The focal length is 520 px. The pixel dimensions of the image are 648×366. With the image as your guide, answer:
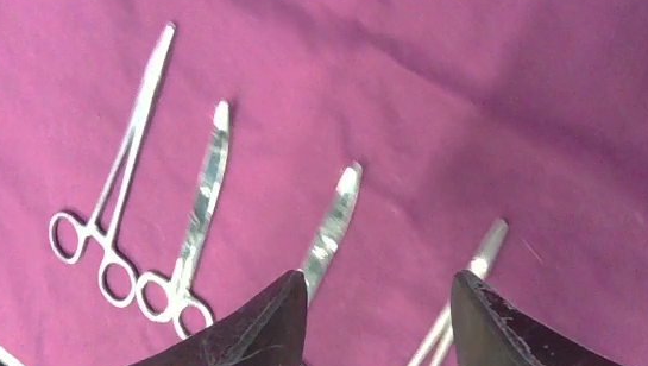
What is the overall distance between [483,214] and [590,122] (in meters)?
0.05

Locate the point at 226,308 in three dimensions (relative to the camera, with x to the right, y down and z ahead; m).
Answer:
(-0.051, 0.066, 0.274)

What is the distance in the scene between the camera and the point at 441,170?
207 mm

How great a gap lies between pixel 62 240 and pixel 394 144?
21.9 cm

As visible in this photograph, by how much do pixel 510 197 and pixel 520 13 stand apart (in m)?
0.07

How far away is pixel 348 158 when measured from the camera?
22.5 cm

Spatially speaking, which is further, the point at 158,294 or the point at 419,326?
the point at 158,294

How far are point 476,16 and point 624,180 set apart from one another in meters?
0.08

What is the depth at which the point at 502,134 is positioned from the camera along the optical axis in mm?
193

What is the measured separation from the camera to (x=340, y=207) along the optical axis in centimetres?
23.0

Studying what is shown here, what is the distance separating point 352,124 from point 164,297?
15.1cm

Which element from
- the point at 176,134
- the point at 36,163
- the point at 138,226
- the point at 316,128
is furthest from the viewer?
the point at 36,163

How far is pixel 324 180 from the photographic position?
23.3cm

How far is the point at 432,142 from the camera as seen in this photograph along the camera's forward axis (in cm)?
20.7

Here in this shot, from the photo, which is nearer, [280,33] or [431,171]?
[431,171]

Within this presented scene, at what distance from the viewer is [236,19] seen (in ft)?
0.78

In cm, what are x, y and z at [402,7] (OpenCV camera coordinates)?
(3.1, -6.8, 20.3)

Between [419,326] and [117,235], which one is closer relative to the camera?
[419,326]

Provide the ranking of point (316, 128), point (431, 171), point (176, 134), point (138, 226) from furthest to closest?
point (138, 226), point (176, 134), point (316, 128), point (431, 171)

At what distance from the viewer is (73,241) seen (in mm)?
317

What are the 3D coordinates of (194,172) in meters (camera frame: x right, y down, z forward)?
(-0.064, -0.005, 0.266)

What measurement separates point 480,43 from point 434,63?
0.02 metres

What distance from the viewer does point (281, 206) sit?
246mm
